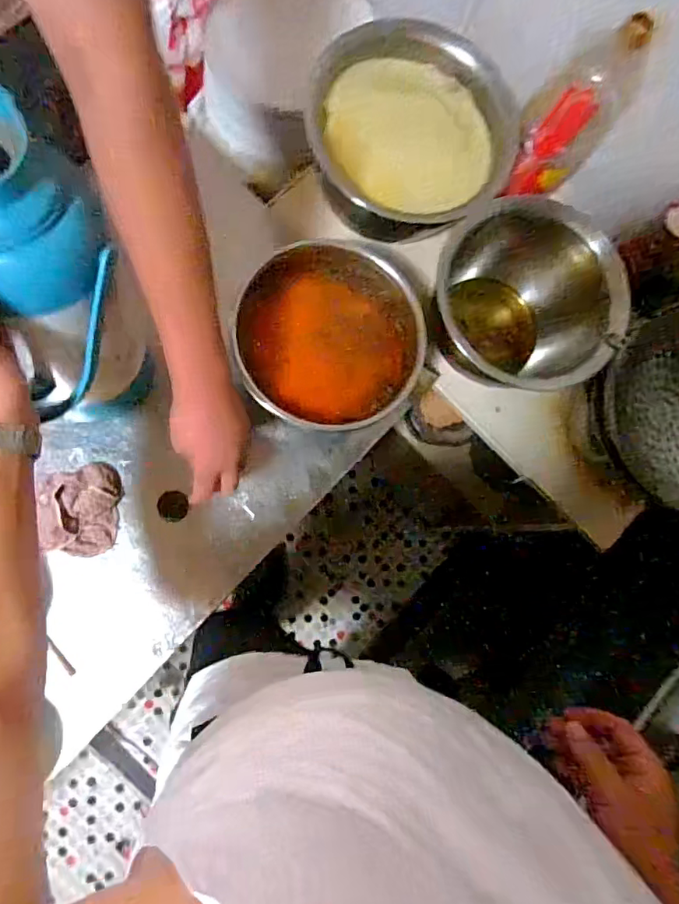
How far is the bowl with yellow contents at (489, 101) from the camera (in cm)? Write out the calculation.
Opposite edges: (410, 18), (410, 241)
Physical size: about 33.0 cm
Size in pixels = 241 - 18 = 223 px
Focal length: about 530 px
Depth = focal length * physical size / size in pixels = 530 * 33.0 / 223 = 78.4 cm
